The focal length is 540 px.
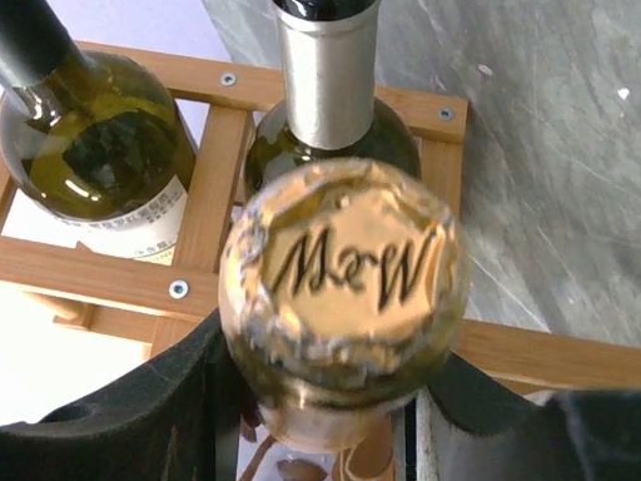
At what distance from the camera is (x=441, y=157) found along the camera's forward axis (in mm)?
259

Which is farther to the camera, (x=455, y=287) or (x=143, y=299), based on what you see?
(x=143, y=299)

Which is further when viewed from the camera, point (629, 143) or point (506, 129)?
point (506, 129)

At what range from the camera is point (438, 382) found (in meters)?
0.089

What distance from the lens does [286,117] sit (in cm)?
22.6

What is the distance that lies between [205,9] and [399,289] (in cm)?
56.2

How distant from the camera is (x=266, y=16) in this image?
42.5cm

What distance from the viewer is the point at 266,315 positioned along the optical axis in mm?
82

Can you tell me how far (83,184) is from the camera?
0.691 ft

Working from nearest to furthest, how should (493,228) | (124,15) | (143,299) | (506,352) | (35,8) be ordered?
(35,8) < (506,352) < (143,299) < (493,228) < (124,15)

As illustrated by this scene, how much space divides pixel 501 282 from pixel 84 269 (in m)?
0.237

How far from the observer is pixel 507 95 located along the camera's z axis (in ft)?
0.739

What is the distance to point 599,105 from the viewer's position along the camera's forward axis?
18.4 centimetres

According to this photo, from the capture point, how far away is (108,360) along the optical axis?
699mm

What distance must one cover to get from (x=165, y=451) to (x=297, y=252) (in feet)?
0.115

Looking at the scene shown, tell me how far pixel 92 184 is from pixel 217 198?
0.055m

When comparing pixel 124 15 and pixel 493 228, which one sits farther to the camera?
pixel 124 15

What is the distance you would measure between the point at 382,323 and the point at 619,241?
0.176 m

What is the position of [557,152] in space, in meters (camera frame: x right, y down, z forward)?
(0.097, -0.036, 0.218)

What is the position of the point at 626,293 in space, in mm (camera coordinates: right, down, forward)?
(134, 23, 231)

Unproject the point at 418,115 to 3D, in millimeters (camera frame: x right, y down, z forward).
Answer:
(47, -59, 258)

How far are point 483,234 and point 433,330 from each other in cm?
25.1

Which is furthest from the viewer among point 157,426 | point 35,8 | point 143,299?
point 143,299
